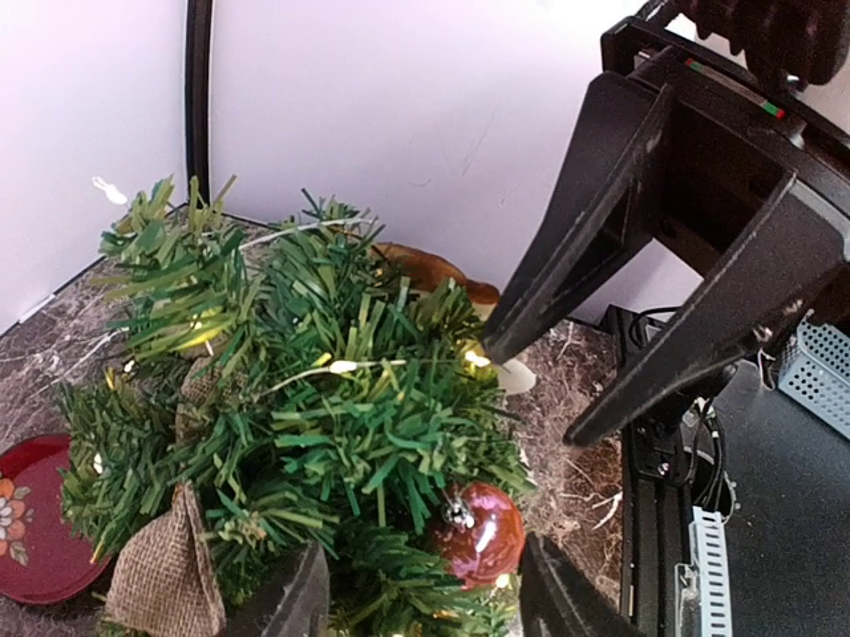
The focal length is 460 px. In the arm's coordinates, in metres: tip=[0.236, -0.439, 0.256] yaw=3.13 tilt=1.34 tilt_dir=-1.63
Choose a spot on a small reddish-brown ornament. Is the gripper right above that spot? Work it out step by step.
Small reddish-brown ornament: pixel (480, 536)
Where the gripper would land: (400, 609)
Error right in the image ≈ 0.031 m
Error up in the image ≈ 0.033 m
Image right, in the arm's axes = (cos(yaw), sin(yaw)) = (cos(3.13), sin(3.13)) = (-1.000, 0.012)
Image up, in the arm's axes = (-sin(yaw), cos(yaw)) = (-0.012, -1.000)
Move = error right × image right + error up × image up = 0.031 × (-1.000, 0.012) + 0.033 × (-0.012, -1.000) = (-0.031, -0.033) m
Target = tip + move = (0.236, -0.439) + (-0.031, -0.033) = (0.205, -0.472) m
Distance to move = √((-0.031)² + (-0.033)²) = 0.045 m
Lined up (within 0.02 m)? 0.045 ≥ 0.02, so no
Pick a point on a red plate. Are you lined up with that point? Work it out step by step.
Red plate: pixel (43, 536)
Where the gripper would land: (400, 609)
Error right in the image ≈ -0.262 m
Error up in the image ≈ 0.052 m
Image right, in the arm's axes = (cos(yaw), sin(yaw)) = (cos(3.13), sin(3.13)) = (-1.000, 0.012)
Image up, in the arm's axes = (-sin(yaw), cos(yaw)) = (-0.012, -1.000)
Move = error right × image right + error up × image up = -0.262 × (-1.000, 0.012) + 0.052 × (-0.012, -1.000) = (0.261, -0.055) m
Target = tip + move = (0.236, -0.439) + (0.261, -0.055) = (0.497, -0.494) m
Distance to move = √(0.261² + (-0.055)²) = 0.267 m
Lined up (within 0.02 m)? 0.267 ≥ 0.02, so no
